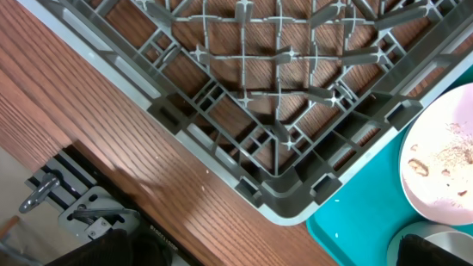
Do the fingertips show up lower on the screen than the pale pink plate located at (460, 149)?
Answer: yes
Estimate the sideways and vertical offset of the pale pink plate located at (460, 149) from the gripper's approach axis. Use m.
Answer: right: 0.249; down: 0.087
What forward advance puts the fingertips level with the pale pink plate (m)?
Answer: 0.247
